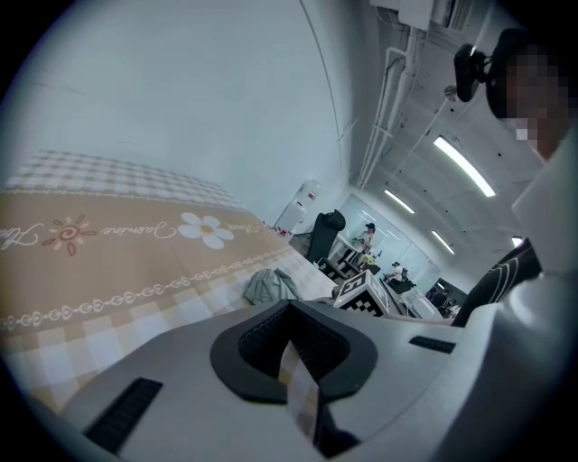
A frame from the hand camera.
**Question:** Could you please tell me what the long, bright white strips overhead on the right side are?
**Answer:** They are ceiling lights.

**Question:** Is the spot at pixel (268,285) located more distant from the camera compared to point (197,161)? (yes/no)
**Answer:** No.

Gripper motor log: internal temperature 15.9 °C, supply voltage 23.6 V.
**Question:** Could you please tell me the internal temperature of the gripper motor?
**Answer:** The internal temperature of the gripper motor is 15.9 °C.

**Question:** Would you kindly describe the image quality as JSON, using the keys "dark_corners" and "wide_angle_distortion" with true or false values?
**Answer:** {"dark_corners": true, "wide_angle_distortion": true}

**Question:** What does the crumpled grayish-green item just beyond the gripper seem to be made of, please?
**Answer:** It seems to be made of soft fabric.

